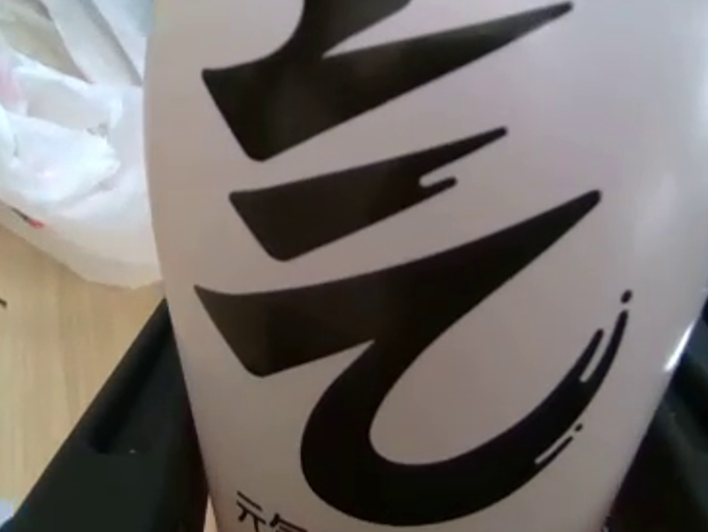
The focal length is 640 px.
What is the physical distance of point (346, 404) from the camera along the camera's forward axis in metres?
0.068

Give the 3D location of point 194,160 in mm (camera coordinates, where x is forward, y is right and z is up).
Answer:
(64, -16, 11)

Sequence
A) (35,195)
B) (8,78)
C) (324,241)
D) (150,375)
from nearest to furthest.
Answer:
(324,241) < (150,375) < (35,195) < (8,78)

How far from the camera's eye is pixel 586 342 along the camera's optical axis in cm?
6.5

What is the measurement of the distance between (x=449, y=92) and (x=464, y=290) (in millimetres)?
19

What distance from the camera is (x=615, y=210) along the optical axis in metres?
0.060

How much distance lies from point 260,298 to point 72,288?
1.005ft

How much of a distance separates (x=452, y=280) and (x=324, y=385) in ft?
0.059

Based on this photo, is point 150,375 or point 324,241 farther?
point 150,375

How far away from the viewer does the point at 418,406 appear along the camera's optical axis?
0.067 metres

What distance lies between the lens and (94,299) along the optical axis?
35.6 centimetres

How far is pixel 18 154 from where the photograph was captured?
0.875ft

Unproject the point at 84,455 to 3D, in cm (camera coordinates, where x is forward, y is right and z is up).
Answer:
(7.7, -3.3, -2.3)

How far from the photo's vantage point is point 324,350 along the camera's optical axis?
0.216 ft

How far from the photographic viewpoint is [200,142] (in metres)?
0.063

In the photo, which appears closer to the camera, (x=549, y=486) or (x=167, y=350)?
(x=549, y=486)

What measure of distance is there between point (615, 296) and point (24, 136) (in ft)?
0.963

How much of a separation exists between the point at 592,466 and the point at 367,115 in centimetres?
4.9

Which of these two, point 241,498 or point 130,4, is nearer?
point 241,498

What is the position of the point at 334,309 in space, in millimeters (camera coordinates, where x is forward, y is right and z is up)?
(64, -2, -4)

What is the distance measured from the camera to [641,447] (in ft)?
0.276

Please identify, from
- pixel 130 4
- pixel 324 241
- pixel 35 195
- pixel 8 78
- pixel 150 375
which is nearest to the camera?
pixel 324 241

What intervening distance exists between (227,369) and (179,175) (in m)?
0.022
